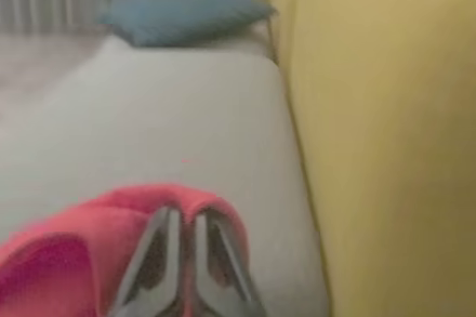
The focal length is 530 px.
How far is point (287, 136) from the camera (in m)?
0.977
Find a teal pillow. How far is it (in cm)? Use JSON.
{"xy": [184, 15], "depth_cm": 162.6}
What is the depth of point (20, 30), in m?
3.769
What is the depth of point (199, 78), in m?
1.257
